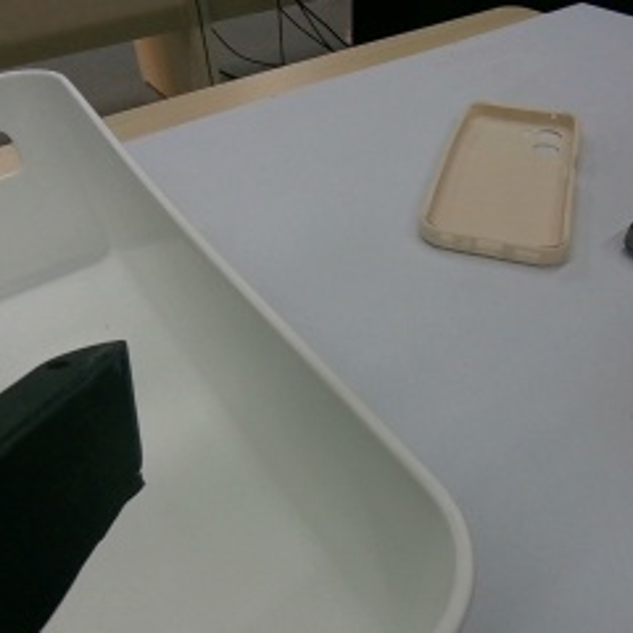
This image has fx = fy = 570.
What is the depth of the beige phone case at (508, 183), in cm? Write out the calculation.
Physical size ≈ 8.4 cm
Opposite edges: (439, 173), (574, 193)
Size in pixels = sqrt((574 - 439)^2 + (193 - 173)^2) = 136 px
Distance = focal length * physical size / size in pixels = 570 * 8.4 / 136 = 35.2 cm
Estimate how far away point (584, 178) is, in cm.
37.0
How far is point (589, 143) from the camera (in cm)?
40.2
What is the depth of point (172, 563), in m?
0.188
